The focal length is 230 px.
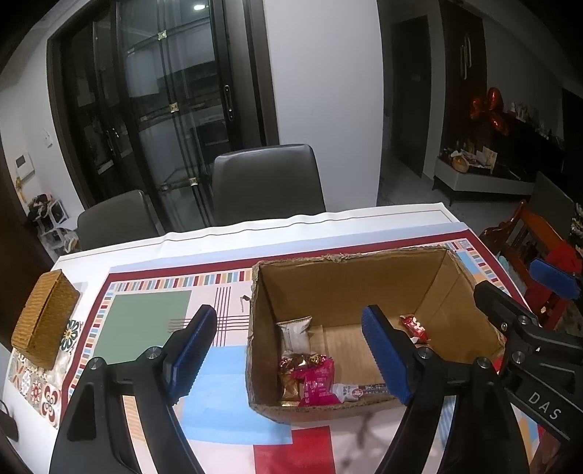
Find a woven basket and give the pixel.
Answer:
(44, 318)

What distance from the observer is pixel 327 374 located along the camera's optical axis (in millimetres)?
236

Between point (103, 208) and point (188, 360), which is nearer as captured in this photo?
point (188, 360)

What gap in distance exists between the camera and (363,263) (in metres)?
0.235

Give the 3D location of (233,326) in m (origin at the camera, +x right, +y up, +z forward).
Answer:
(-0.096, -0.146, 0.341)

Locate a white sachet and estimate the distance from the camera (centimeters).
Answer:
[295, 336], 27.0 centimeters

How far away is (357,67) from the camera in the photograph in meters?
0.903

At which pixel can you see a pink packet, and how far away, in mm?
[317, 380], 232 mm

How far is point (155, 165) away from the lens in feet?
4.148

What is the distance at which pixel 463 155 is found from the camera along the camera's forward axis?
165.5 centimetres

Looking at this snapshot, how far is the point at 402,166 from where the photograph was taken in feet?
9.033

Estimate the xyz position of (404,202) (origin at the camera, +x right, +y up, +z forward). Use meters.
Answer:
(1.096, 0.343, 1.988)

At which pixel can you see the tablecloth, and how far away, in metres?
[152, 321], 0.349 metres

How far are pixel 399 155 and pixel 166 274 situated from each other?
3.345 meters

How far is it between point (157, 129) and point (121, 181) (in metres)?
0.537

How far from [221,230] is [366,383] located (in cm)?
47.8

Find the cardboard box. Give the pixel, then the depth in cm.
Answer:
[350,288], 26.1 cm

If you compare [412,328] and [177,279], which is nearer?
[412,328]

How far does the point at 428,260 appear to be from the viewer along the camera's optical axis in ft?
0.775

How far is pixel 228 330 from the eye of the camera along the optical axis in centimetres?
33.6

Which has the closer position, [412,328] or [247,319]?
[412,328]

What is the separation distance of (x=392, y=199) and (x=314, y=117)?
1327 millimetres
